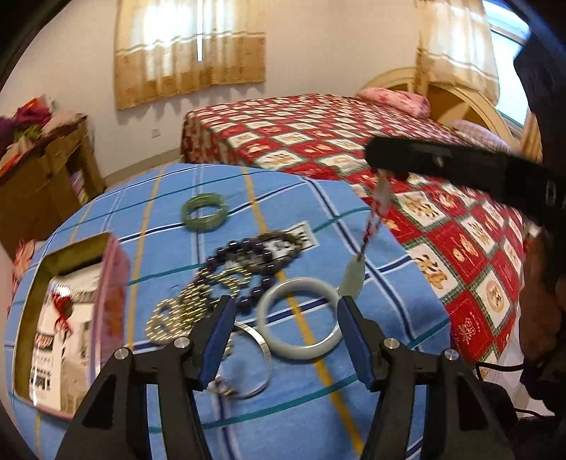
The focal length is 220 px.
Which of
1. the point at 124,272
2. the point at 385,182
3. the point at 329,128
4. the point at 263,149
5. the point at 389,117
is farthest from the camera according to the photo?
the point at 389,117

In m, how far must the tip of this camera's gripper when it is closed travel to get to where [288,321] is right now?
0.05

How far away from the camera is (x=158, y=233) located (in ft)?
0.80

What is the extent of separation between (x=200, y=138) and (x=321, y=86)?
7.142 feet

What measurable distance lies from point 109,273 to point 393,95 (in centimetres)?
200.2

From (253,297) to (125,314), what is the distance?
133mm

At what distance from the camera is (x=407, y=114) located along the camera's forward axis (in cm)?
127.2

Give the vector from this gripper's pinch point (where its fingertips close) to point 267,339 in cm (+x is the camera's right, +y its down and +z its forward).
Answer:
(-1.3, 3.4, 1.5)

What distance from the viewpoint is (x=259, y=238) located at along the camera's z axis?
0.24 metres

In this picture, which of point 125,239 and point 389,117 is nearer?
point 125,239

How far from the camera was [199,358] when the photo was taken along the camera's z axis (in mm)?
68

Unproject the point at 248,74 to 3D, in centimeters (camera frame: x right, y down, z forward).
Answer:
(-36.8, -168.1, 165.1)

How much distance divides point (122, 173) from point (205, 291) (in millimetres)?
2208

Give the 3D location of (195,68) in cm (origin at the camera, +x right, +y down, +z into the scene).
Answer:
(-80.7, -156.1, 134.2)

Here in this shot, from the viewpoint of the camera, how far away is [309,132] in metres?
0.55

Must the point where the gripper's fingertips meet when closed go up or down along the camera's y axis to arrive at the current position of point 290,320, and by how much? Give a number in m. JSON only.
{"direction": "down", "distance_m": 0.028}

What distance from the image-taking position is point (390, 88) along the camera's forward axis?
1.57 meters

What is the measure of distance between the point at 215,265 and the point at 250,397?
12.9cm

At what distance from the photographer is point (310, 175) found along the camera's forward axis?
36.3 centimetres

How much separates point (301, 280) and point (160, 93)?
2.08 metres

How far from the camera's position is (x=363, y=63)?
1675 mm

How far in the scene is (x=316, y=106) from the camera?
3.205 feet

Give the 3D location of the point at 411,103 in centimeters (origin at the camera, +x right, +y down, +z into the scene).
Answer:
(100.8, -113.0, 125.9)

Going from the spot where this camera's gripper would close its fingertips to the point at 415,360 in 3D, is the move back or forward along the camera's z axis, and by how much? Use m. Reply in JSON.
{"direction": "back", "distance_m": 0.066}

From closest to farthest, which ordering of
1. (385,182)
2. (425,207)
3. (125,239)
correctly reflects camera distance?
(385,182)
(125,239)
(425,207)

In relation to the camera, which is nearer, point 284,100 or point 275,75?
point 284,100
